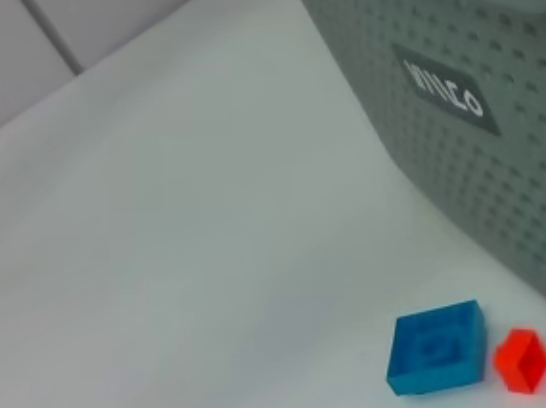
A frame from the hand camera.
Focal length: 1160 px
Of the small red block near (522,361) and the square blue block near (437,343), which is physically wider? Format: JSON
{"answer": "square blue block"}
In the photo, is the small red block near (522,361) further right or further left than the square blue block near (437,343)? Format: JSON
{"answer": "right"}
